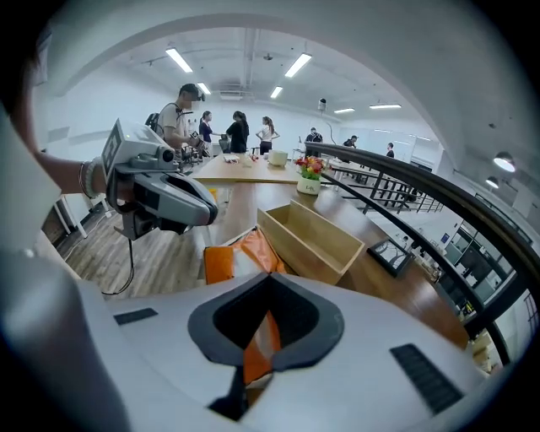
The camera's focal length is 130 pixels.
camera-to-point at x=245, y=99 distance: 3947 mm
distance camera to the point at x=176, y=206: 106 mm
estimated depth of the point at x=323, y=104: 909 mm
